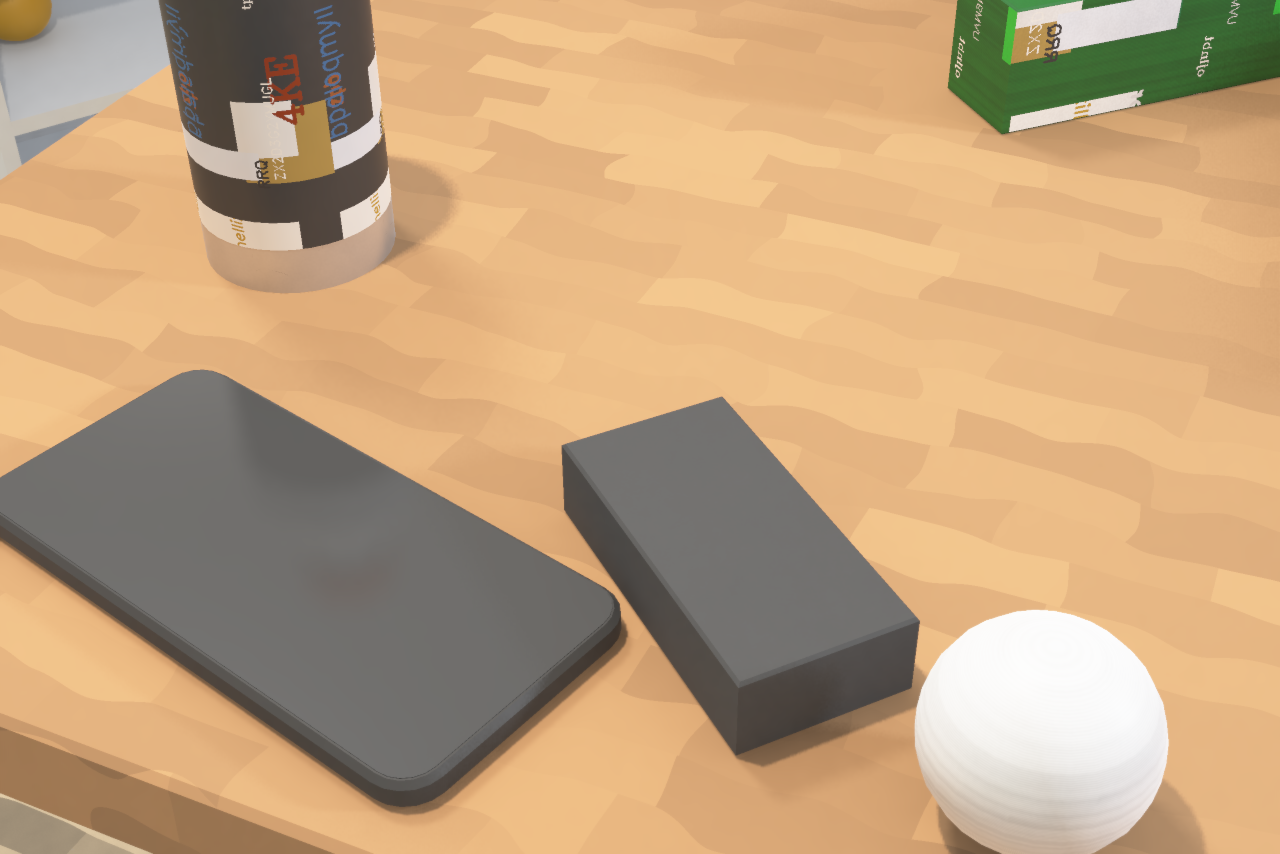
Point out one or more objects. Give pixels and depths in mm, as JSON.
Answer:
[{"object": "ball", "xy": [1041, 734], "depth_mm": 321}]

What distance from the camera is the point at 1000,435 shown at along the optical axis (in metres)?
0.460

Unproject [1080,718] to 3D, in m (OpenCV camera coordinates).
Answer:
(0.082, 0.054, 0.321)

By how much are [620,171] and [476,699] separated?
0.809 feet

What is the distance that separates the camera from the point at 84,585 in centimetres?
40.8

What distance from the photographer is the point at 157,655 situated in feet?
1.306

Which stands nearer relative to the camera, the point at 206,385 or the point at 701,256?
the point at 206,385

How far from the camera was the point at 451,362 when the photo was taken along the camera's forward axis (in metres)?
0.488

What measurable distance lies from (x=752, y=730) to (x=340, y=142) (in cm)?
22.2

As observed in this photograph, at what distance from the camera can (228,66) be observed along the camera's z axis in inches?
18.60

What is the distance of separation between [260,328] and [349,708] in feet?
0.538

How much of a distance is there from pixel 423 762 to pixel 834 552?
0.337ft

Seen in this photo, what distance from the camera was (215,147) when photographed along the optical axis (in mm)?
491

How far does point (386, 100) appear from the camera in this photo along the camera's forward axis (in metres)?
0.615

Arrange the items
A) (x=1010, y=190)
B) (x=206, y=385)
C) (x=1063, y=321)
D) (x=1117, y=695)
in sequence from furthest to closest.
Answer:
(x=1010, y=190) → (x=1063, y=321) → (x=206, y=385) → (x=1117, y=695)

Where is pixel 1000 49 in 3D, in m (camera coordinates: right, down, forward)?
(0.120, -0.126, 0.578)

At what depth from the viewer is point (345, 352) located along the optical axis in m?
0.493
